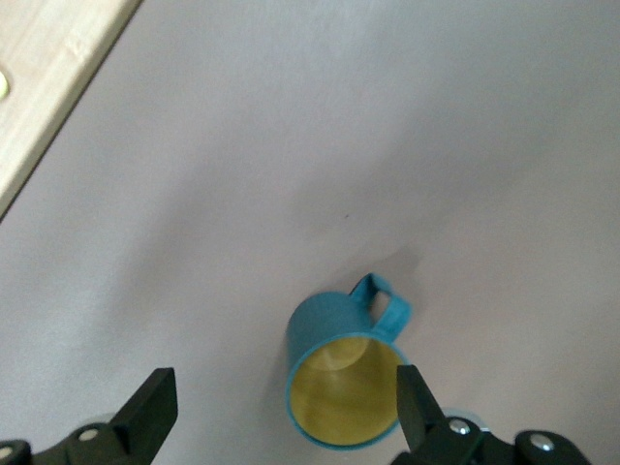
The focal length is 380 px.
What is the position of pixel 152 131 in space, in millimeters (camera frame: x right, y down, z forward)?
(-123, -79, 288)

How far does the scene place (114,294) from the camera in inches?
11.93

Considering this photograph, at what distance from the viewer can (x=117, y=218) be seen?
0.965 feet

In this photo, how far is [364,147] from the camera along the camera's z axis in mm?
303

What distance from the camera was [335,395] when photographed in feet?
0.929

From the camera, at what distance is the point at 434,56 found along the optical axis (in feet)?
0.971

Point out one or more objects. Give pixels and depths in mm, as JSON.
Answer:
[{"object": "cup", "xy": [344, 373], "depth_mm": 301}]

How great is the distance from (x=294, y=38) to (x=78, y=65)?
15.6 cm

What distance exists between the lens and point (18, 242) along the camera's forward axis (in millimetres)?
291

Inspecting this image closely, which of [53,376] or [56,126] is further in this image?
[53,376]

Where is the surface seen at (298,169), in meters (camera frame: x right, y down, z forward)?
(-0.011, -0.052, 0.302)

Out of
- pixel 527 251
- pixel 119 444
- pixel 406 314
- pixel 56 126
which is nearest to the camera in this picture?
pixel 119 444

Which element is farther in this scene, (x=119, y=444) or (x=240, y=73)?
(x=240, y=73)

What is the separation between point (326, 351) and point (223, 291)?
9.8cm

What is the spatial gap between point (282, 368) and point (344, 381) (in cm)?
5.9

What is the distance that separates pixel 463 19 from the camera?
29.3 cm

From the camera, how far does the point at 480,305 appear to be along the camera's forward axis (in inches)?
12.98

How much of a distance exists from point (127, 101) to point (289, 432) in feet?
1.014
